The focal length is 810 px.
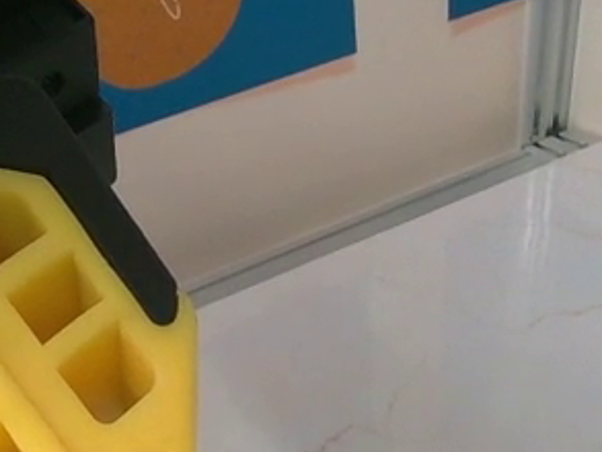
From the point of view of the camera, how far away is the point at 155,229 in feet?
2.48

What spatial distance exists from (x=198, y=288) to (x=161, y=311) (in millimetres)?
655

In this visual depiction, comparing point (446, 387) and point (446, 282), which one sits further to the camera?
point (446, 282)

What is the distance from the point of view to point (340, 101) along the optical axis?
81.1cm

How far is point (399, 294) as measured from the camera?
67.4 centimetres

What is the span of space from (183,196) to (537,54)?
0.41 meters

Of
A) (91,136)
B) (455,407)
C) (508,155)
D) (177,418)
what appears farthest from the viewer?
(508,155)

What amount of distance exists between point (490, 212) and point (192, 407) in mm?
691

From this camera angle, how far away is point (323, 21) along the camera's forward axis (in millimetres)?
762

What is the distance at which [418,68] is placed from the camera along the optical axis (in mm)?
847

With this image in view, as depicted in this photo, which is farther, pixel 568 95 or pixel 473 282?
pixel 568 95

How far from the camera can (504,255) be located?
0.71 m

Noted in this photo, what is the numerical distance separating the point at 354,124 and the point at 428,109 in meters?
0.09

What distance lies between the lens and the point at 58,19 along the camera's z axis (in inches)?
5.63

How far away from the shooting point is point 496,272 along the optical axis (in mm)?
689

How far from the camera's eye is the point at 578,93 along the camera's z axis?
3.033 feet

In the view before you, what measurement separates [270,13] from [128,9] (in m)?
0.13

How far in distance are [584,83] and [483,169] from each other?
5.26 inches

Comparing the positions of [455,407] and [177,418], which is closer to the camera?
[177,418]

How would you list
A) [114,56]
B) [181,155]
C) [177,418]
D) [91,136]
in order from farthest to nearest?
[181,155] → [114,56] → [91,136] → [177,418]

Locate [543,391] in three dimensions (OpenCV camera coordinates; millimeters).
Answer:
(166, 115, 563)

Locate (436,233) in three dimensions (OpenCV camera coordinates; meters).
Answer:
(0.121, 0.008, 0.750)

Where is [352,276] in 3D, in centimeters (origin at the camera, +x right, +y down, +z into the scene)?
(4.3, 4.5, 70.4)
